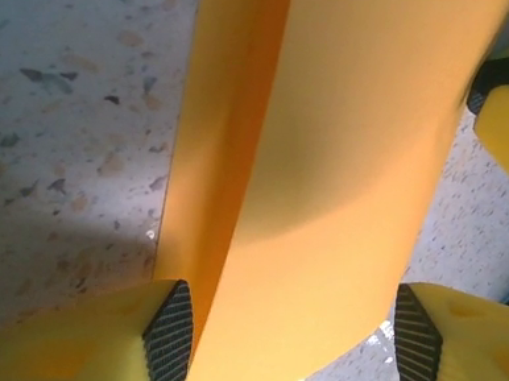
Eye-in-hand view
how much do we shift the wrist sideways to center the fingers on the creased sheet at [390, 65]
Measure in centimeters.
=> Should be 2.0 centimeters to the right.
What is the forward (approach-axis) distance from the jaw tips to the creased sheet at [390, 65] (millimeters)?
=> Estimated 34 millimeters.
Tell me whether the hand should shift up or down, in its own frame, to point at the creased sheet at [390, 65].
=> It's up in the gripper's frame.
